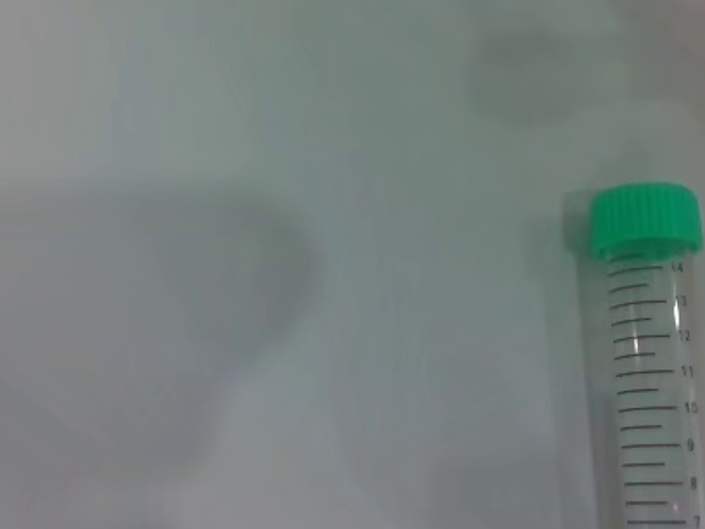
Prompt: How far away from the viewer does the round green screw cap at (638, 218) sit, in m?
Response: 0.181 m

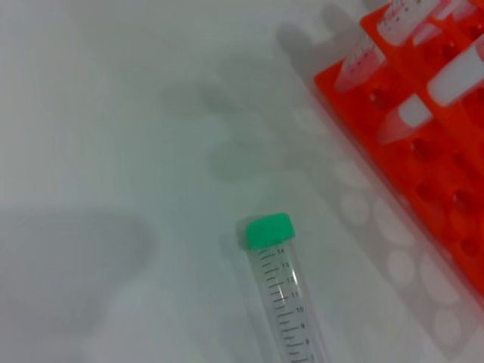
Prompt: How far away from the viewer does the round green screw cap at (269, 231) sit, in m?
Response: 0.186 m

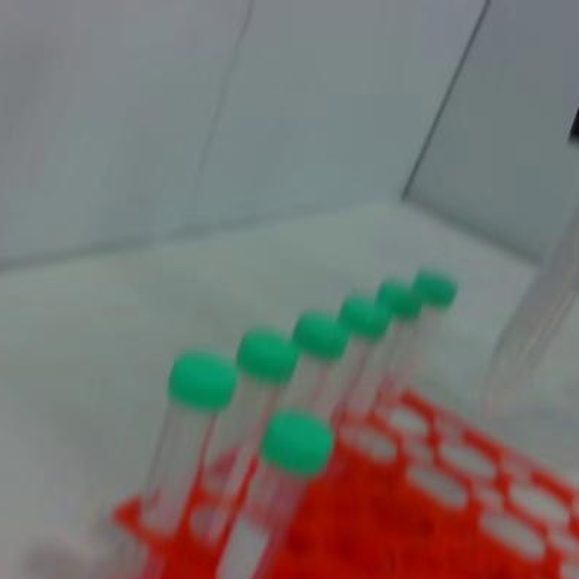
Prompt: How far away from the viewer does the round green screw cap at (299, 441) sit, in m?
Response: 0.252 m

